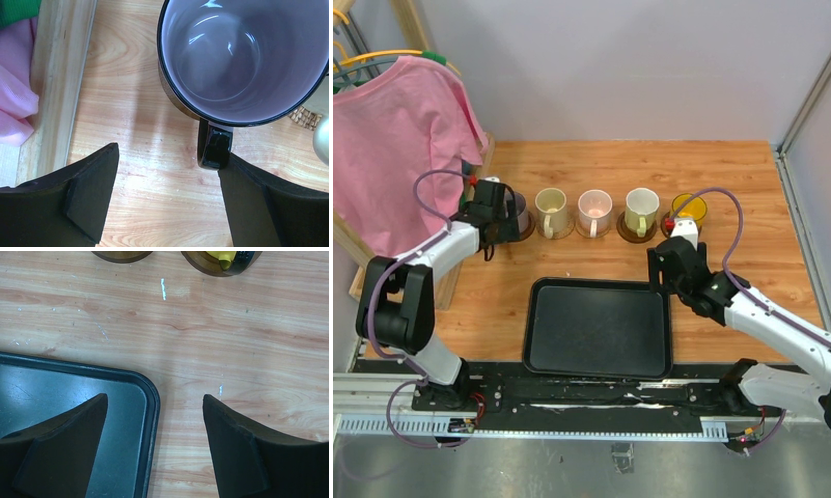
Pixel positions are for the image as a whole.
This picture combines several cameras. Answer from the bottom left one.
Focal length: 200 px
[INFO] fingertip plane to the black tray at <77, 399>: 1.9 inches
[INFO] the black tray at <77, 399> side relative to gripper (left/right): left
